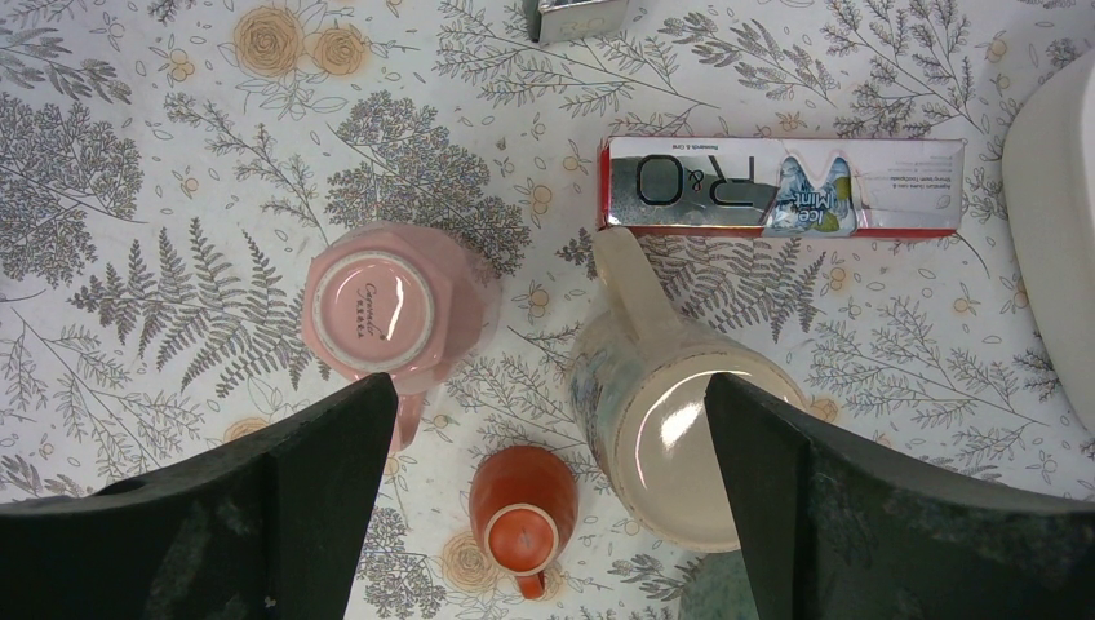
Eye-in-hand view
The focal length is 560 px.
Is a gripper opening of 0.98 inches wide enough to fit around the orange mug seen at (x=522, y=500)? No
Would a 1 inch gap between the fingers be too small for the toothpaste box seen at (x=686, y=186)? Yes
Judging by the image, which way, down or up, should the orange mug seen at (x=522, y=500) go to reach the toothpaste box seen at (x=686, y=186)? Up
